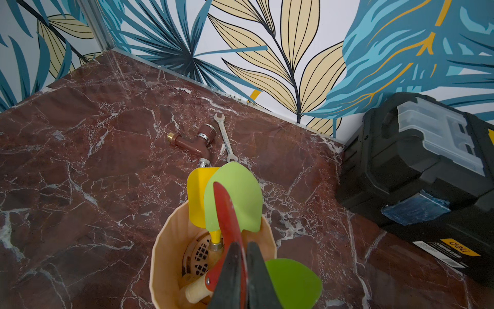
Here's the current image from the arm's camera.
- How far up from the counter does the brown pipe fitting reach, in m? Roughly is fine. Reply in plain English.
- The brown pipe fitting stands 0.04 m high.
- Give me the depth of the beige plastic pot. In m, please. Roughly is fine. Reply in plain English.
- Seen from the camera, the beige plastic pot lies at a depth of 0.23 m.
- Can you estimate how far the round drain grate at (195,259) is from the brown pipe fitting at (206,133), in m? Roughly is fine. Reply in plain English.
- Between the brown pipe fitting at (206,133) and the round drain grate at (195,259), the distance is 0.23 m.
